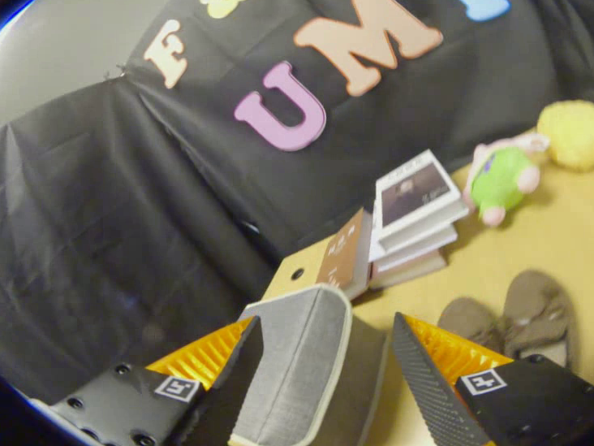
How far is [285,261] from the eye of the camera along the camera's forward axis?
0.975 metres

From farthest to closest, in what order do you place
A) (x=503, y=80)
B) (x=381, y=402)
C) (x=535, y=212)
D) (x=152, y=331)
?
(x=152, y=331) → (x=503, y=80) → (x=535, y=212) → (x=381, y=402)

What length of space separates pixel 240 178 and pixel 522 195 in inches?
39.23

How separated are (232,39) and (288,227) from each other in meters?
0.918

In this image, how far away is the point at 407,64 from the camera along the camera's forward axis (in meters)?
0.597

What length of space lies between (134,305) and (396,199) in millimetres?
914

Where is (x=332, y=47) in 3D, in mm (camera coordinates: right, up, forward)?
(89, 619, 647)

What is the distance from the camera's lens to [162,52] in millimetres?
843

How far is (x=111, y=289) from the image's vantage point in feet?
2.441

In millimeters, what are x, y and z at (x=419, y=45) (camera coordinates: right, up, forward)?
(334, 588, 540)

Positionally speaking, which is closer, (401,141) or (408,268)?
(408,268)

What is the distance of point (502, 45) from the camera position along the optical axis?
1.324ft

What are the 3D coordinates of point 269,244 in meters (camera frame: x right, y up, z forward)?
(-0.120, -0.105, 1.152)

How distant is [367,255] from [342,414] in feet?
1.165

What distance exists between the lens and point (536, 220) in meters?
0.312

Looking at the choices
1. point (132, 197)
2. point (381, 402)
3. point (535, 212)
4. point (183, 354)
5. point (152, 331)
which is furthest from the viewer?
point (132, 197)

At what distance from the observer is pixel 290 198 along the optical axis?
106.5cm

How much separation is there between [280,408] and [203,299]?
83.5cm

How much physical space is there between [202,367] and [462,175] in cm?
72.6

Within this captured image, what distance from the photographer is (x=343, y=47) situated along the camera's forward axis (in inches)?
24.98

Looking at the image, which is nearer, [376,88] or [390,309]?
[390,309]

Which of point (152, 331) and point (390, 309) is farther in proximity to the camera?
point (152, 331)

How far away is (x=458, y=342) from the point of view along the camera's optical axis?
0.309 ft
